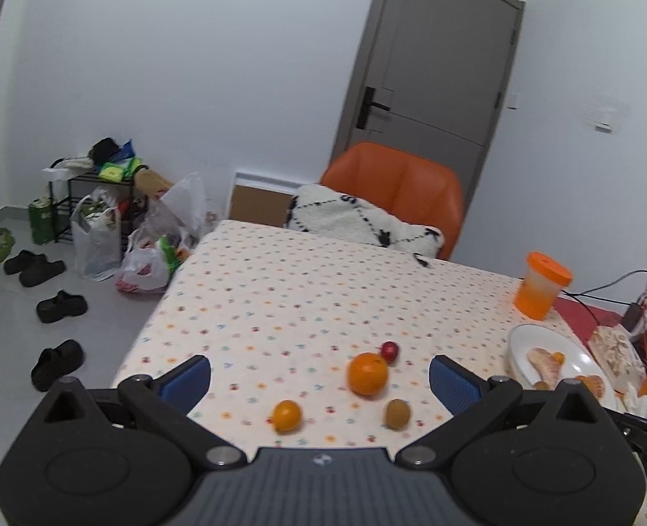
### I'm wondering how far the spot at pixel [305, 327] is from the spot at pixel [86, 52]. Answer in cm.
207.0 centimetres

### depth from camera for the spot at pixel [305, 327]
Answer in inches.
14.9 inches

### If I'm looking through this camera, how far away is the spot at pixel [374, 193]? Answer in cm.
106.9 centimetres

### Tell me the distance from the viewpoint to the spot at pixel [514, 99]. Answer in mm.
1461 millimetres

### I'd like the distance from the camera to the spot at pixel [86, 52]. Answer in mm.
1258 millimetres

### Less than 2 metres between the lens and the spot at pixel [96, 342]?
yes

